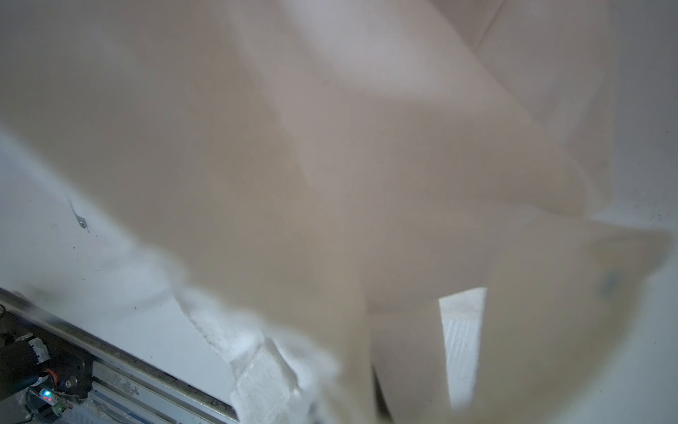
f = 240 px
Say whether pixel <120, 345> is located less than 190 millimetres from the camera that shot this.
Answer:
No
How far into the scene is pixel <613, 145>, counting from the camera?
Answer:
Roughly 171 millimetres
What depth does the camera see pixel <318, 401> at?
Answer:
Roughly 62 millimetres
